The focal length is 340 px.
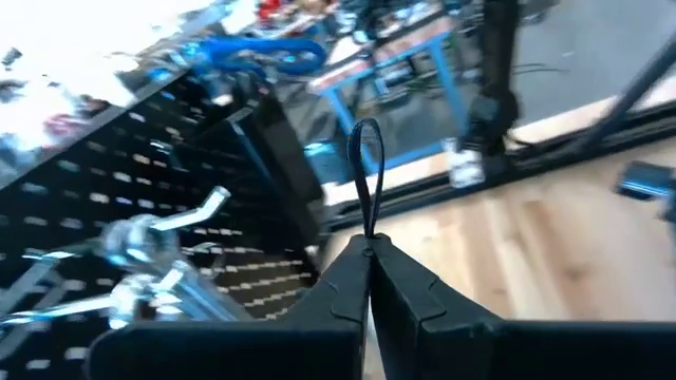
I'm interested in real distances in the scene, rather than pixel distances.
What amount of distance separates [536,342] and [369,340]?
20.26 inches

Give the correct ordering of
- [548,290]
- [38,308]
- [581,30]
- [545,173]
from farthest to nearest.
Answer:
[581,30] > [545,173] > [548,290] > [38,308]

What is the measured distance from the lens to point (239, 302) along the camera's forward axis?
0.319 meters

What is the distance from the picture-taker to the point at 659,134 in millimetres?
538

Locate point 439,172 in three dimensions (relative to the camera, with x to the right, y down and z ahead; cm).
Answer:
(21.0, -4.4, 72.4)

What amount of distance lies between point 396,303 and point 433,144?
252.1cm

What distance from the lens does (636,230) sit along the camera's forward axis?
0.445 m

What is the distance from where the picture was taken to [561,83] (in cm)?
244.4

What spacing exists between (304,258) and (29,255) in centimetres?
31.4

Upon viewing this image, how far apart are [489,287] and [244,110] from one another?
1.340 ft

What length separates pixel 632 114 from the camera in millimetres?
587

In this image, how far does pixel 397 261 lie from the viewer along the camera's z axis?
85mm

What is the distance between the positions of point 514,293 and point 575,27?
11.653 feet

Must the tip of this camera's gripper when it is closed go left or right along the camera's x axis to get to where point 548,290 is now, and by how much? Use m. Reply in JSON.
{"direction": "right", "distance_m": 0.258}

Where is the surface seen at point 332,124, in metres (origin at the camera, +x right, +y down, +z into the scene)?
(-0.054, -0.456, 2.258)

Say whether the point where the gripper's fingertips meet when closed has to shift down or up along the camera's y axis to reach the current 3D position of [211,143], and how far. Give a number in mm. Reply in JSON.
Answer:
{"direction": "up", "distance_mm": 59}

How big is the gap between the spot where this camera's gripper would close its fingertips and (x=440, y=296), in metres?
0.044

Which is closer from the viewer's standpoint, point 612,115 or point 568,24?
point 612,115

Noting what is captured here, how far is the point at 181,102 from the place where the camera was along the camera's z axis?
32.0 cm

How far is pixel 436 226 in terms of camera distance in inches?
24.66

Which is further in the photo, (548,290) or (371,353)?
(371,353)

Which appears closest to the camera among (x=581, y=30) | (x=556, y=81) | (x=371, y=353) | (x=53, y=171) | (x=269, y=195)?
(x=53, y=171)

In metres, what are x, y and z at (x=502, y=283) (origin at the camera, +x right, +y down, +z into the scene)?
(0.227, 0.127, 0.477)

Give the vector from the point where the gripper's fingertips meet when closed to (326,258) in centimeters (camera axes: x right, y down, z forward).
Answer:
(-3.8, 11.4, 59.6)

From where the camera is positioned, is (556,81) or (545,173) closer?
(545,173)

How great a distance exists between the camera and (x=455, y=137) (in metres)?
0.784

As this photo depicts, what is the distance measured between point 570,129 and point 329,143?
1.537 meters
